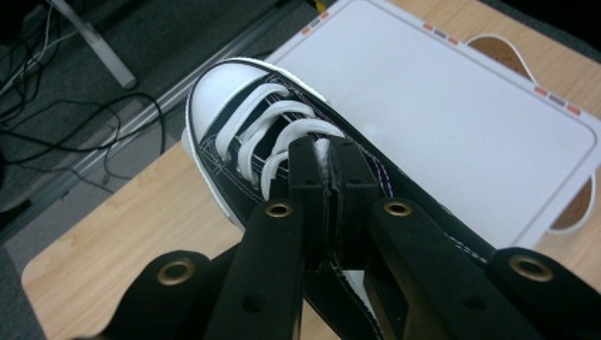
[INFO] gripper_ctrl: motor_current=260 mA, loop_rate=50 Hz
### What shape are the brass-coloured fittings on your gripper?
They are round rings with a hole in the middle.

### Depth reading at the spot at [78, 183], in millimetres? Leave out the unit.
1273

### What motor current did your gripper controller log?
The logged motor current was 260 mA.

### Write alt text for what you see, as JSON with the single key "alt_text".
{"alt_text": "A black robot gripper over a black sneaker with white laces, beside a white board on a light wooden table."}

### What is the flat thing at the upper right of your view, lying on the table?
It is a white board with rounded corners.

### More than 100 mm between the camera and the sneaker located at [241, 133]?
Yes

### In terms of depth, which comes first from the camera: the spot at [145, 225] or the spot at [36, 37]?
spot at [145, 225]

